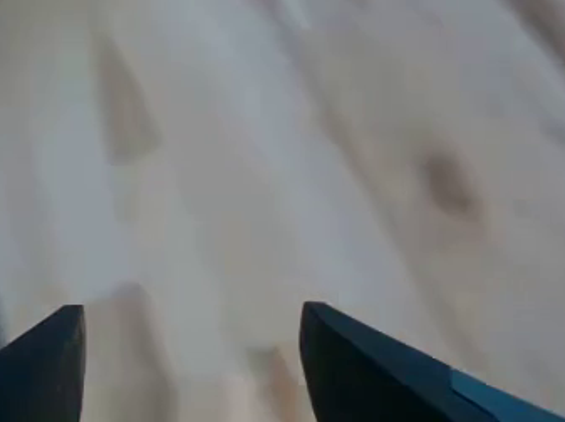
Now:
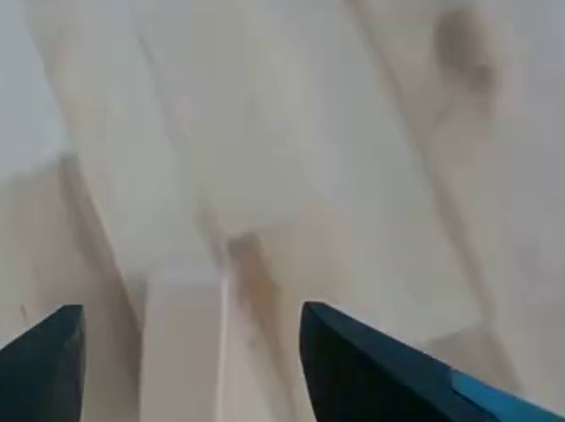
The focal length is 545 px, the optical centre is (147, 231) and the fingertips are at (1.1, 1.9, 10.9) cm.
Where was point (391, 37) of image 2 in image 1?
[382, 180]
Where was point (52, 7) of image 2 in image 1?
[126, 175]
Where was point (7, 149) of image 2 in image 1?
[94, 280]
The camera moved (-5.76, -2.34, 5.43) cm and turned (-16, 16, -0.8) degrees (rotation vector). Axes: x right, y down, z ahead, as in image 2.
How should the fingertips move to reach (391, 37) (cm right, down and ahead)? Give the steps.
In image 1: (382, 180)
Lens distortion: small
Without the rotation = (382, 180) rotated by (16, -16, 0.8) degrees = (227, 30)
Parallax in x = 227 - 391 = -164 px
Pixels from centre = 227 - 147 = 80 px
Depth = (focal length × move right - pixels from centre × move ahead) / parallax = (545 × (-5.76) - 80 × 5.43) / (-164) = (-3139.2 - 434.4) / (-164) = -3573.6 / (-164) = 21.8 cm
Right of the camera = (x - centre x) × depth / focal length = (391 - 147) × 21.8 / 545 = 9.8 cm
Down from the camera = (y - centre y) × depth / focal length = (37 - 231) × 21.8 / 545 = -7.8 cm
Offset = (right, down, depth) - fingertips = (9.8, -7.8, 21.8) - (1.1, 1.9, 10.9) = (8.7, -9.7, 10.9) cm
If I closed now, would that point be between the fingertips? no
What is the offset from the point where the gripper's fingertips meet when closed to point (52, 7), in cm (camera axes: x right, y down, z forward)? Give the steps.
In image 1: (126, 175)
Lens distortion: small
Without the rotation = (126, 175) rotated by (16, -16, 0.8) degrees = (-39, 2)
Parallax in x = -39 - 52 = -91 px
Pixels from centre = -39 - 147 = -186 px
Depth = (focal length × move right - pixels from centre × move ahead) / parallax = (545 × (-5.76) - (-186) × 5.43) / (-91) = (-3139.2 - (-1009.98)) / (-91) = -2129.22 / (-91) = 23.4 cm
Right of the camera = (x - centre x) × depth / focal length = (52 - 147) × 23.4 / 545 = -4.1 cm
Down from the camera = (y - centre y) × depth / focal length = (7 - 231) × 23.4 / 545 = -9.6 cm
Offset = (right, down, depth) - fingertips = (-4.1, -9.6, 23.4) - (1.1, 1.9, 10.9) = (-5.2, -11.5, 12.5) cm
If I closed now, would that point be between the fingertips? no
